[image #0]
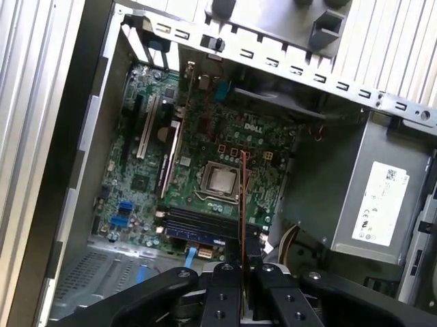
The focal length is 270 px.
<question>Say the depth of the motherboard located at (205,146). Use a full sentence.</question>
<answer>Judging by eye, the motherboard located at (205,146) is 37.9 cm from the camera.</answer>
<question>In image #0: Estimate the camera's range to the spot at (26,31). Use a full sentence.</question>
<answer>The picture puts the spot at (26,31) at a depth of 35.1 cm.</answer>
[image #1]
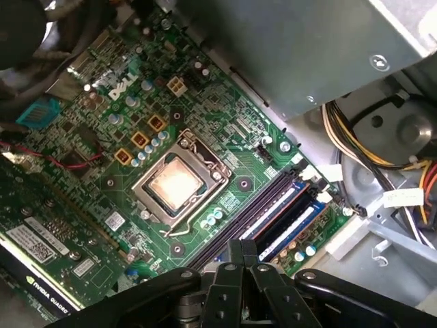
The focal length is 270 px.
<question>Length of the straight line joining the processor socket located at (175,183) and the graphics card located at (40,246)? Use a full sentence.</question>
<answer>distance from the processor socket located at (175,183) to the graphics card located at (40,246) is roughly 9.5 cm</answer>
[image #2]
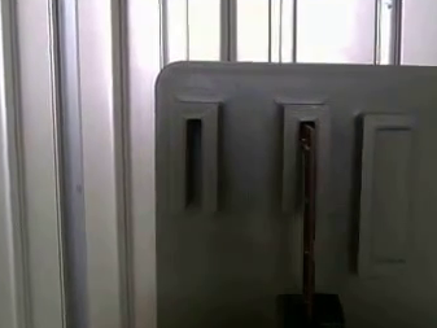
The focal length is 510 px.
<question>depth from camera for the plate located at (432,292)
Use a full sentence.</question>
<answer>From the lens, the plate located at (432,292) is about 18.7 cm away.</answer>
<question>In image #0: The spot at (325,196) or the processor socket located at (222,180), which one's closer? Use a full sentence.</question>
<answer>Of the processor socket located at (222,180) and the spot at (325,196), the shallower in depth is the spot at (325,196).</answer>
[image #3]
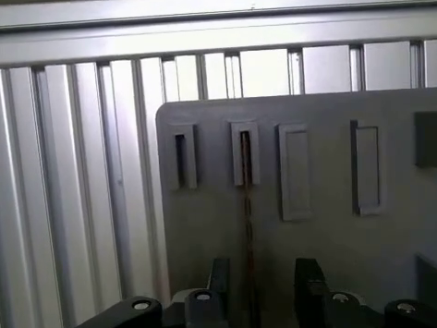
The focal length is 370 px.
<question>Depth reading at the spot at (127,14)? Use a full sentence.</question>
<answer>The camera sees the spot at (127,14) at a depth of 22.3 cm.</answer>
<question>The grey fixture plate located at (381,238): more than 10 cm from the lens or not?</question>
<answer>yes</answer>
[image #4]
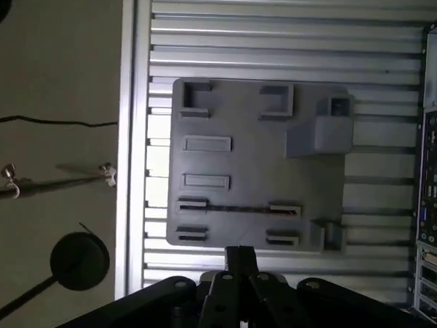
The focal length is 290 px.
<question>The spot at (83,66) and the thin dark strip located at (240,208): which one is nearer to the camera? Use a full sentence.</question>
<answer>Depth-wise, of the spot at (83,66) and the thin dark strip located at (240,208), the nearer is the thin dark strip located at (240,208).</answer>
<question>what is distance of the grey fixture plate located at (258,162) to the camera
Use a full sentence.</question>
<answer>The picture puts the grey fixture plate located at (258,162) at a depth of 35.8 cm.</answer>
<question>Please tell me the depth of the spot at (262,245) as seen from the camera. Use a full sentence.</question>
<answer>The picture puts the spot at (262,245) at a depth of 35.8 cm.</answer>
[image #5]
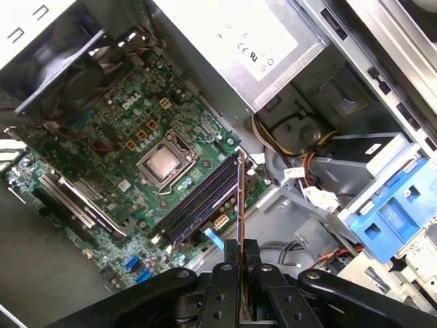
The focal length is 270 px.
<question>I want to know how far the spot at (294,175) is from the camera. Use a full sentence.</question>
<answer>Judging by eye, the spot at (294,175) is 33.7 cm from the camera.</answer>
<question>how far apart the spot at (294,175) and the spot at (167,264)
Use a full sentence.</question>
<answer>A string stretched from the spot at (294,175) to the spot at (167,264) would measure 20.2 cm.</answer>
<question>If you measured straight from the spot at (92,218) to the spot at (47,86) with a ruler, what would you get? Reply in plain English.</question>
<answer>Straight-line distance, the spot at (92,218) to the spot at (47,86): 18.7 cm.</answer>
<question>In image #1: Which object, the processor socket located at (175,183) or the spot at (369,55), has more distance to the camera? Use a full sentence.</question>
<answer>Looking at the processor socket located at (175,183) and the spot at (369,55), the one further back is the processor socket located at (175,183).</answer>
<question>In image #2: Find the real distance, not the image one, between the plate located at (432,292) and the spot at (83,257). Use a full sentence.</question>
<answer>In the real scene, the plate located at (432,292) and the spot at (83,257) are separated by 13.3 cm, point to point.</answer>
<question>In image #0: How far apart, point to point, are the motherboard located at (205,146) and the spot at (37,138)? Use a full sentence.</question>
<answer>The distance separating the motherboard located at (205,146) and the spot at (37,138) is roughly 22.9 cm.</answer>
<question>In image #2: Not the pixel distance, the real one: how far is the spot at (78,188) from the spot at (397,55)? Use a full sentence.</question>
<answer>The spot at (78,188) and the spot at (397,55) are 13.0 cm apart.</answer>
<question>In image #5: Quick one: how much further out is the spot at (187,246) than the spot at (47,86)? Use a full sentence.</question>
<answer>From the viewpoint, the spot at (187,246) is farther than the spot at (47,86) by approximately 16.1 cm.</answer>
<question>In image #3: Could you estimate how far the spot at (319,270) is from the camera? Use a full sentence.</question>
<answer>From where the picture was taken, the spot at (319,270) is about 13.9 cm away.</answer>
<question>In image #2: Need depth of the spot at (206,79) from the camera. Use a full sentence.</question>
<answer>Judging by eye, the spot at (206,79) is 18.0 cm from the camera.</answer>
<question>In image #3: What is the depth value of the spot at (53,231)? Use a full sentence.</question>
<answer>The spot at (53,231) has a depth from the camera of 23.9 cm.</answer>
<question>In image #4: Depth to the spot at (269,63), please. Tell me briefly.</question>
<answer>The spot at (269,63) sits 36.4 cm from the camera.</answer>
